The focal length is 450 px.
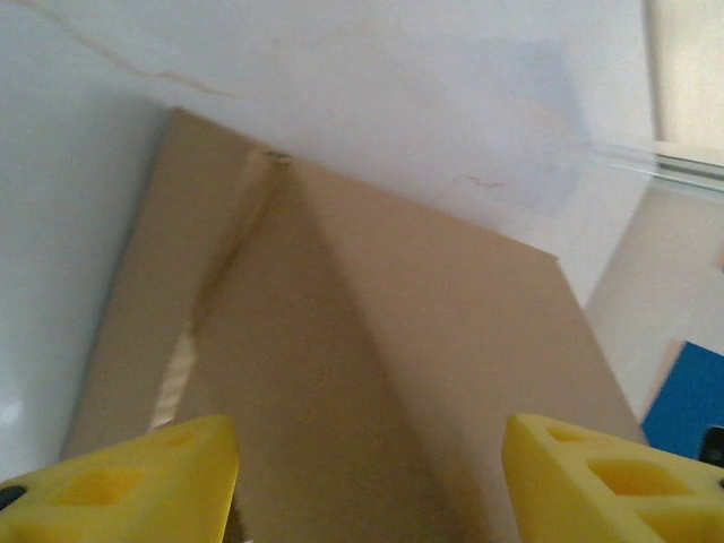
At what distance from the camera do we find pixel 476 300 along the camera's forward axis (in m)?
0.178

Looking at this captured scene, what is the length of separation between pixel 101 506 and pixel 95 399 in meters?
0.116

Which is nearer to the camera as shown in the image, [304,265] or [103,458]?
[103,458]

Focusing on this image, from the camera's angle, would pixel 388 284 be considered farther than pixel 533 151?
No

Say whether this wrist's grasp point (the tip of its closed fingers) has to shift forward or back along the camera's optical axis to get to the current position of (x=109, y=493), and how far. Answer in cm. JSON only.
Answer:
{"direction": "back", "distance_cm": 2.2}

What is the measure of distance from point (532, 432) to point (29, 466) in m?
0.178

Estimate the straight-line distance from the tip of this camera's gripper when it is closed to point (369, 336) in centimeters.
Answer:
2.4

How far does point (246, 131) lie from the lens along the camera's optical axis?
0.172 meters

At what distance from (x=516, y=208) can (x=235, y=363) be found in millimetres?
297

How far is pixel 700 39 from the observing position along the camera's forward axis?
442 mm

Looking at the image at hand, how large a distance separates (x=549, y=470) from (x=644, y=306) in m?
0.718

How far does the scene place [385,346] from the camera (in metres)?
0.113

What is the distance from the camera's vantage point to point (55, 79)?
0.125m

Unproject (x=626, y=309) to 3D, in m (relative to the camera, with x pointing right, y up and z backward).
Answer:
(0.407, -0.060, -0.682)

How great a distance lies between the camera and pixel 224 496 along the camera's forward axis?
88 mm

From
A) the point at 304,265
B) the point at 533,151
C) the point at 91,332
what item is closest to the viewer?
the point at 304,265

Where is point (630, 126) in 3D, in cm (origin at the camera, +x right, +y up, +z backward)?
(30.0, 16.2, -49.3)

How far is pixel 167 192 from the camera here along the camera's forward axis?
14.3 cm

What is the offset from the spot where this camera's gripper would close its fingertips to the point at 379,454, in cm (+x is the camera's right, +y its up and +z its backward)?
(0.2, -0.7, -0.7)

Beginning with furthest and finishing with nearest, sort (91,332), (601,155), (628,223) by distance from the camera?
(628,223), (601,155), (91,332)

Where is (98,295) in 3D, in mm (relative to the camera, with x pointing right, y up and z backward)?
(-93, -9, -156)

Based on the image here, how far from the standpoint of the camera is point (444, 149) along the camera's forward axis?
0.265 m

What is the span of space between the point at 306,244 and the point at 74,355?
102 millimetres

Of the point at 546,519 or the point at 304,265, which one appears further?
the point at 304,265

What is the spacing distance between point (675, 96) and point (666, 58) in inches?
2.96

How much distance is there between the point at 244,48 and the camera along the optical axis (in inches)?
6.26

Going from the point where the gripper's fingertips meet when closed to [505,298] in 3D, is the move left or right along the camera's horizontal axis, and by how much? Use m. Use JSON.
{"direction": "right", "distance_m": 0.064}
